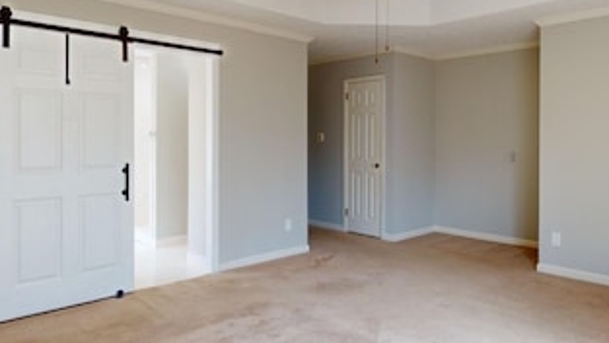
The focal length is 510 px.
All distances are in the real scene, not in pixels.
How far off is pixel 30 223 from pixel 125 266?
32.8 inches

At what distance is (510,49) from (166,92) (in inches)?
169

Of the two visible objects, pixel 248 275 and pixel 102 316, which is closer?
pixel 102 316

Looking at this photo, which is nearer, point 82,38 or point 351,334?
point 351,334

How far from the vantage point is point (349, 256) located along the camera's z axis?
221 inches

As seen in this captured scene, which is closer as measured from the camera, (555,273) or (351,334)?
(351,334)

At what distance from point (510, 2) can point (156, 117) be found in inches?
169

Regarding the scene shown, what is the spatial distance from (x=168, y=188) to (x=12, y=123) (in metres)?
2.69

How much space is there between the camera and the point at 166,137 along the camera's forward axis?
6.43m

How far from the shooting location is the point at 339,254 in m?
5.71

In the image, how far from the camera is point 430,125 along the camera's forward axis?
6855 mm

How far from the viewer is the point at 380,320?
144 inches

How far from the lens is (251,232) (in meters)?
5.38

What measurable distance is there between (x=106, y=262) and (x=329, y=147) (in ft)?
12.2

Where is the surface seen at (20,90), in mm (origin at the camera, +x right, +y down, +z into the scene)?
(-2019, -598, 3863)

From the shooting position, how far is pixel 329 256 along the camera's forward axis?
5625mm

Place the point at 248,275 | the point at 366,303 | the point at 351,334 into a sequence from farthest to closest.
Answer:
the point at 248,275
the point at 366,303
the point at 351,334

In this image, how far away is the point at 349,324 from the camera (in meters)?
3.61

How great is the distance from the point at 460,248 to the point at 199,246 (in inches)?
116

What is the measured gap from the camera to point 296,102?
5.66 meters

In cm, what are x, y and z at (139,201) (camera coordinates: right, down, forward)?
(-207, 36, 681)

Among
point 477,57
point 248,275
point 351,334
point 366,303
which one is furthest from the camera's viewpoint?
point 477,57

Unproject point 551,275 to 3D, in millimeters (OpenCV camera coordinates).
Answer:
(2372, 987, 4655)
